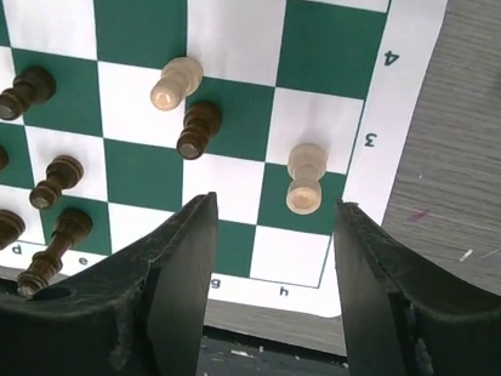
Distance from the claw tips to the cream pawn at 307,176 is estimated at 4.4 centimetres.
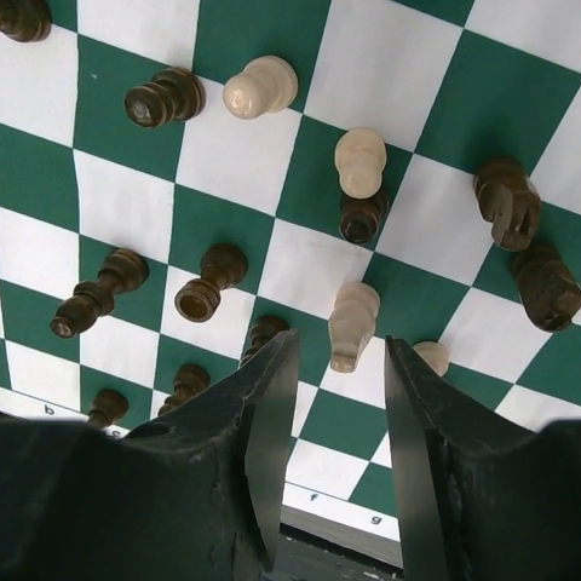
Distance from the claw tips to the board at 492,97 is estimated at 8.7 centimetres.
